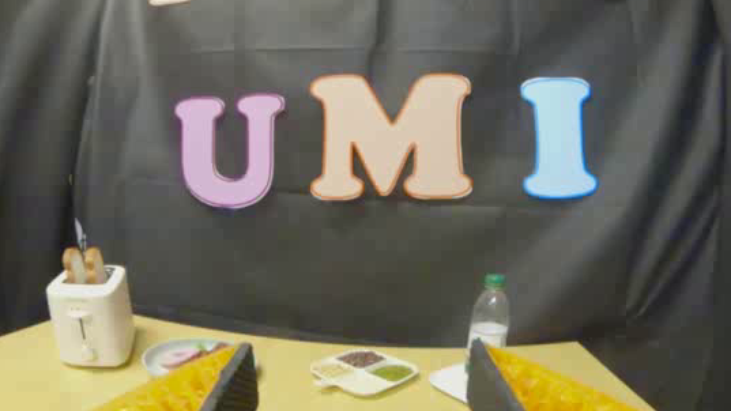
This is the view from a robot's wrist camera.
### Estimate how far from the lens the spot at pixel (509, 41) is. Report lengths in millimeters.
Around 916 millimeters

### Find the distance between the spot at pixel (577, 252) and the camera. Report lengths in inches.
Around 34.4 inches

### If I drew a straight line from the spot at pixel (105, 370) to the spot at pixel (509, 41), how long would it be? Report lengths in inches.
Around 44.5 inches

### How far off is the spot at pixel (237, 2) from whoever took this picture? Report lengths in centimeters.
Around 102.2 centimeters

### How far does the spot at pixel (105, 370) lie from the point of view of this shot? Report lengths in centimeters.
Around 63.9 centimeters

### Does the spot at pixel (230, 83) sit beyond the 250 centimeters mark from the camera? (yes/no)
No

